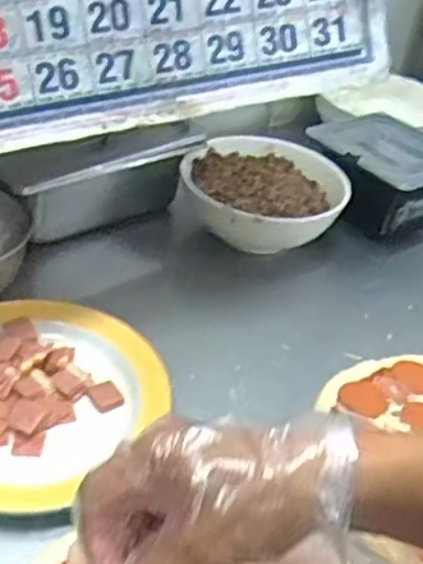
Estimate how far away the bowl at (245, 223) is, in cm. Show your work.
Opposite edges: (185, 194), (352, 194)
Physical size ≈ 19.8 cm
Size in pixels = 352 − 185 = 167 px
Focal length ≈ 730 px
Distance = focal length × physical size / size in pixels = 730 × 19.8 / 167 = 86.6 cm
